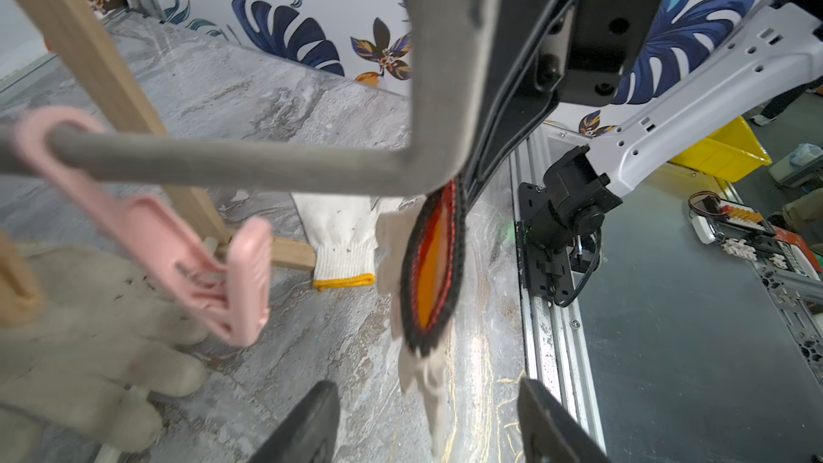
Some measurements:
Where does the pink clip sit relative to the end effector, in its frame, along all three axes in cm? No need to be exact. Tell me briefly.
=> Should be 5 cm to the left, 4 cm up and 0 cm forward.
